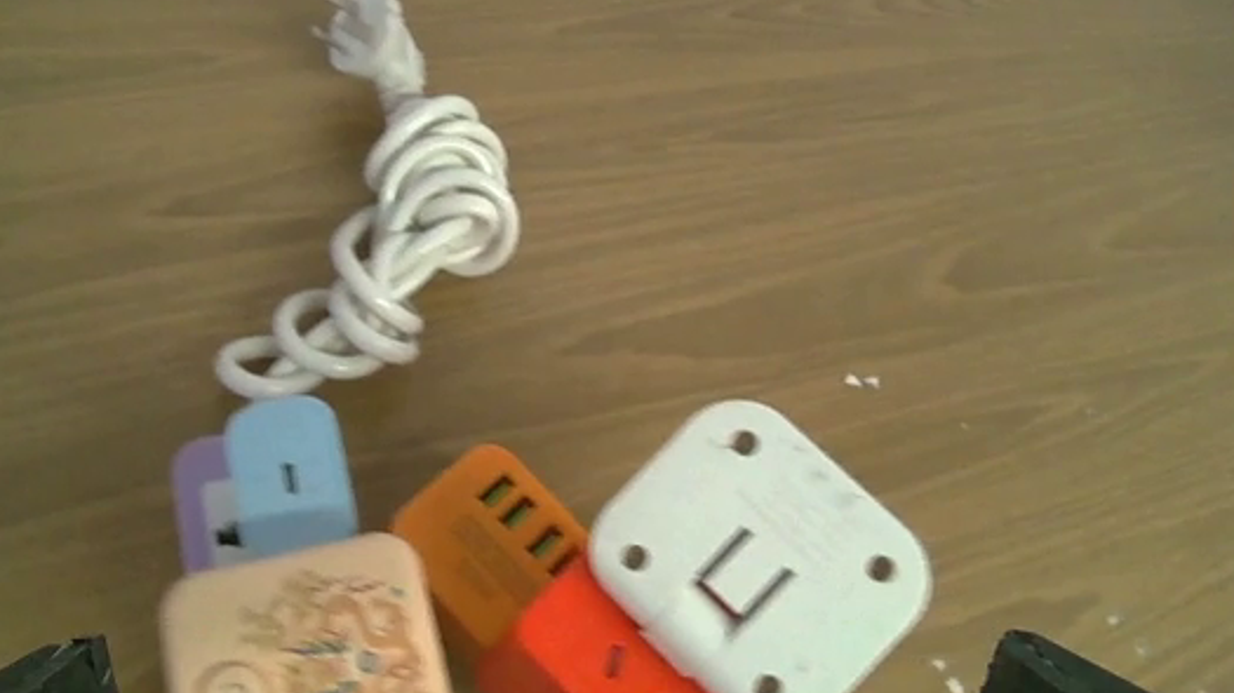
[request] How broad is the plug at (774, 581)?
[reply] 2.6 in
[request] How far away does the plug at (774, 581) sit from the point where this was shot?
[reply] 8.0 in
